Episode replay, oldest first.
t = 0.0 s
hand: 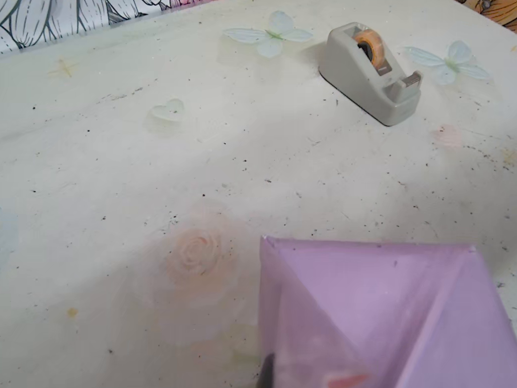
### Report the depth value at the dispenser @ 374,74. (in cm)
about 34.7 centimeters

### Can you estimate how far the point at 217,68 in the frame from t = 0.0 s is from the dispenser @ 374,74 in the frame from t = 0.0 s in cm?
about 18.2 centimeters

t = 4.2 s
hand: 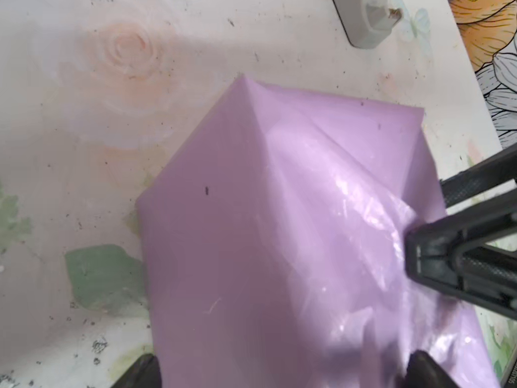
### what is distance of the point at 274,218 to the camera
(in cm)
about 8.8 centimeters

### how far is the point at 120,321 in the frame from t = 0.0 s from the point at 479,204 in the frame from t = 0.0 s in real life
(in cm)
about 31.4 centimeters

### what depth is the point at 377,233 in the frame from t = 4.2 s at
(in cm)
about 9.6 centimeters

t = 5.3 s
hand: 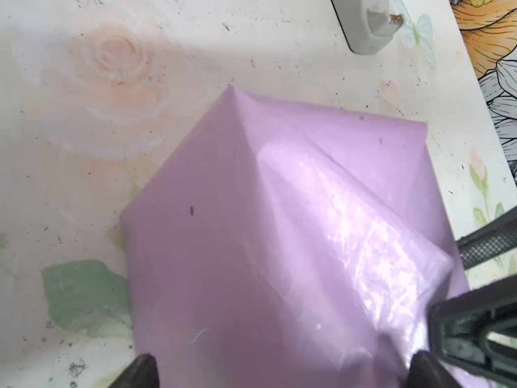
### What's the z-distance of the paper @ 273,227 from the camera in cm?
about 8.2 centimeters

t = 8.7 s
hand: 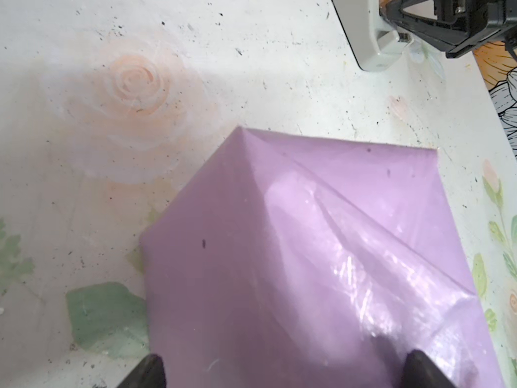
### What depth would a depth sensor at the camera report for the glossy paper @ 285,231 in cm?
about 8.3 centimeters

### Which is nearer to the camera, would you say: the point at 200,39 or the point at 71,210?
the point at 71,210

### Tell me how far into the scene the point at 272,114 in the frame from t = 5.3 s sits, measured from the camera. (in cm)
about 9.1 centimeters

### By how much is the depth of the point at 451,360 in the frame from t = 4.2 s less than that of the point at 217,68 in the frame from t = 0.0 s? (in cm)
30.1 centimeters

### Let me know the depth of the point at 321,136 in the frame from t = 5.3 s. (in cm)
about 9.4 centimeters

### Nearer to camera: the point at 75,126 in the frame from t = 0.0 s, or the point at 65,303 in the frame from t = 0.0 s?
the point at 65,303 in the frame from t = 0.0 s

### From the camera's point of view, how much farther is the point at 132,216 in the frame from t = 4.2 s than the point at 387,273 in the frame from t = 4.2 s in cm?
about 9.7 centimeters

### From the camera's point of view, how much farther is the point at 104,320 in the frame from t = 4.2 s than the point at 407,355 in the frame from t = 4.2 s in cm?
about 8.3 centimeters

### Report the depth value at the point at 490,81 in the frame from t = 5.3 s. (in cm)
about 57.5 centimeters

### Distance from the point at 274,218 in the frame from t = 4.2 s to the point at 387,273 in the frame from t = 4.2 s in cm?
about 3.7 centimeters

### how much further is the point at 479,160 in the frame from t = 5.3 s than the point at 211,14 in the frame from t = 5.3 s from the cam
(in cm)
about 21.4 centimeters

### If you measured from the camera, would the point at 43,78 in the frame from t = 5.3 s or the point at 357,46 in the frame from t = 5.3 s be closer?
the point at 43,78 in the frame from t = 5.3 s

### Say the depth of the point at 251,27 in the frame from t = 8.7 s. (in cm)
about 27.7 centimeters

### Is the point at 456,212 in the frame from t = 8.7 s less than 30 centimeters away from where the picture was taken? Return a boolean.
false

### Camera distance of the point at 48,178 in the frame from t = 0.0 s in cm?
about 30.3 centimeters

